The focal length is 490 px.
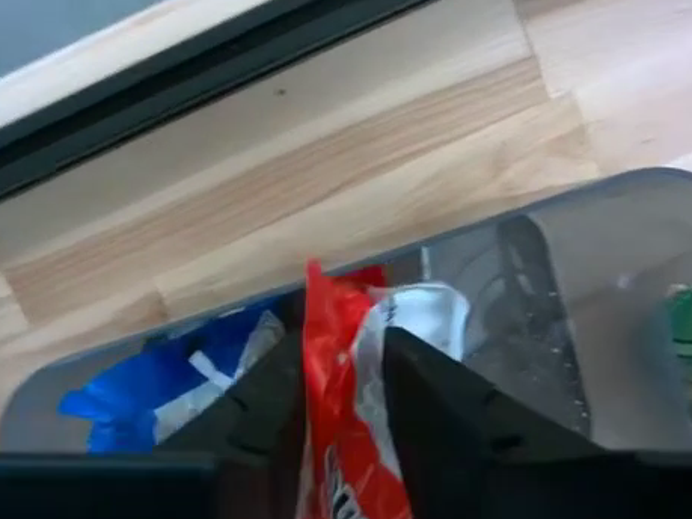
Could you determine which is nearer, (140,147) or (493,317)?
(140,147)

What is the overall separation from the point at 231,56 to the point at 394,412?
0.139 meters

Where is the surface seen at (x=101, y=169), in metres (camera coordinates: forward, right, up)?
(0.187, -0.098, 0.036)

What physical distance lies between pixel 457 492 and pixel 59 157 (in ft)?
0.569

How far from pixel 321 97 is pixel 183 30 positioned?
58 mm

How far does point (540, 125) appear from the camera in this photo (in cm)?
20.4

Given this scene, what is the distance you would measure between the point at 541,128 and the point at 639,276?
76 mm

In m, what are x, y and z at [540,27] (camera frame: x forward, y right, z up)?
(0.200, 0.076, 0.091)

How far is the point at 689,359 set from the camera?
19.7 centimetres

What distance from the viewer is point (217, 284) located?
19.7 cm

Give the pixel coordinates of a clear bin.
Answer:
[569, 243]

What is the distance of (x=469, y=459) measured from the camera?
6.5 cm

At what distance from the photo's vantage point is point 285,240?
0.198 m

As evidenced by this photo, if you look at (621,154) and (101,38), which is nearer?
(101,38)

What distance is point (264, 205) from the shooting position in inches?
7.71

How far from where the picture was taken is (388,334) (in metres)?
0.104

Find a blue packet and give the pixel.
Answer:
(154, 394)

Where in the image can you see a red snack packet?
(335, 334)

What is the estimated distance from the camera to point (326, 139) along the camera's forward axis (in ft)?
0.642
